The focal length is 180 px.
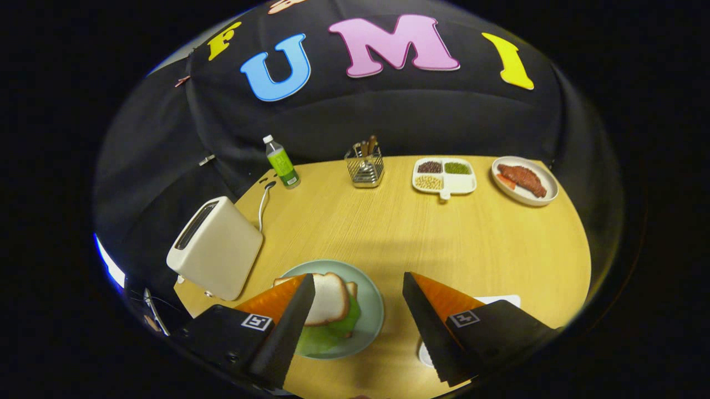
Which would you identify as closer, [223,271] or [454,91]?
[223,271]

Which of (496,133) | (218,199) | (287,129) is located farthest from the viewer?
(287,129)

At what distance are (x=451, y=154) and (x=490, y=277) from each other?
1.672ft

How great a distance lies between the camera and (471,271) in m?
0.242

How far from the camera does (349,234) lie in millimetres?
388

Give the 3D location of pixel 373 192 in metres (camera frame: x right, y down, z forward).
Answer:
(0.035, -0.045, 0.485)

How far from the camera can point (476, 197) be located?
1.194 ft

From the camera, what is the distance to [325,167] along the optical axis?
701 mm

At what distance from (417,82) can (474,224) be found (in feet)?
1.629

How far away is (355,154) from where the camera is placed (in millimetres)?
523

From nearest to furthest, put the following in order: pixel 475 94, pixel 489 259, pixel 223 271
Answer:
pixel 489 259
pixel 223 271
pixel 475 94

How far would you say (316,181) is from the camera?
62.7 centimetres

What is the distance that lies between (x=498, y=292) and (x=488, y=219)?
0.579ft

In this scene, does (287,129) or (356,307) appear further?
(287,129)

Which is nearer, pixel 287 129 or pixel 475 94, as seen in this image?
pixel 475 94

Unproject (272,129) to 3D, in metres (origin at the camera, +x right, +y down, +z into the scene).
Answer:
(-0.405, -0.406, 0.693)

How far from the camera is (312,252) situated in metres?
0.372

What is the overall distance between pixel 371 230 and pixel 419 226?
101 millimetres

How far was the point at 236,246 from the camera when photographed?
0.330 meters

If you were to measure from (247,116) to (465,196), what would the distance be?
38.15 inches

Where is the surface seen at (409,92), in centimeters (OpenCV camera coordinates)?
(15.3, -41.4, 45.5)

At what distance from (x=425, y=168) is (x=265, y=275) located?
523mm

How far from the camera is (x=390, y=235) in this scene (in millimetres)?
357
